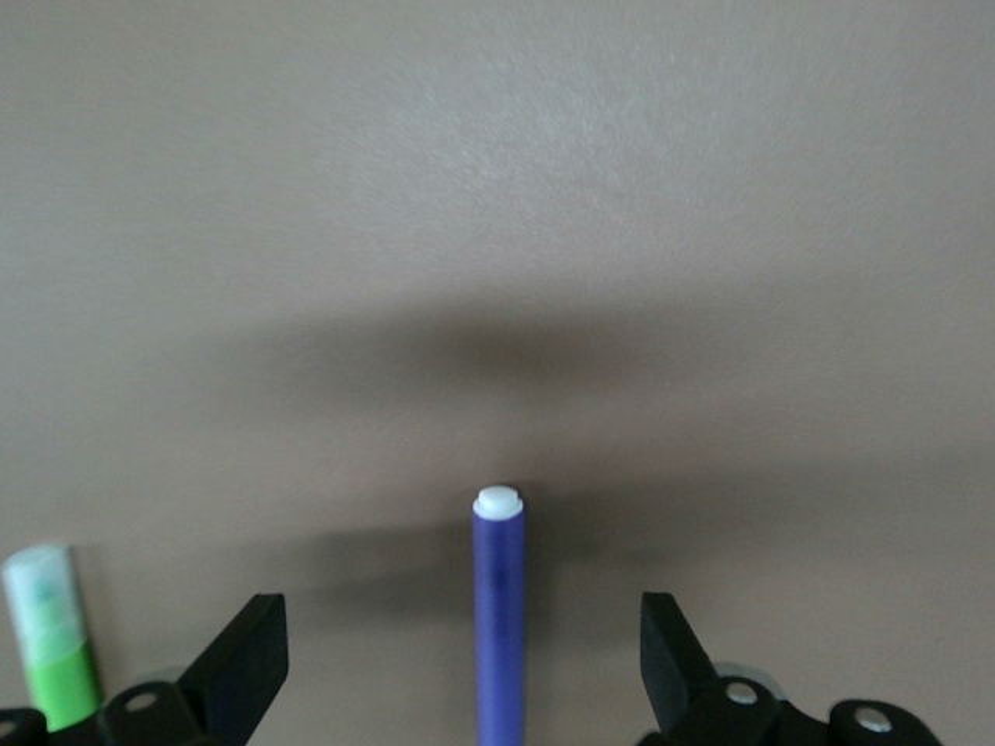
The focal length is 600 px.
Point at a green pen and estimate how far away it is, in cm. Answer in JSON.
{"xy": [50, 628], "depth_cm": 19.7}
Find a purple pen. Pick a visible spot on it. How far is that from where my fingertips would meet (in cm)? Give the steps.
Where the fingertips would meet: at (464, 607), depth ≈ 16.4 cm
Purple pen: at (499, 512), depth ≈ 18.1 cm
Ahead = object depth − fingertip depth = 18.1 − 16.4 = 1.7 cm
Right of the fingertips ≈ 1.0 cm
Down from the fingertips ≈ -2.3 cm
Straight-line distance = √(ahead² + right² + down²) = √(1.7² + 1.0² + (-2.3)²) = 3.0 cm
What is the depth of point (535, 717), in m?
0.206
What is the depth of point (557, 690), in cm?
20.4
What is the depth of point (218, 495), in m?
0.192
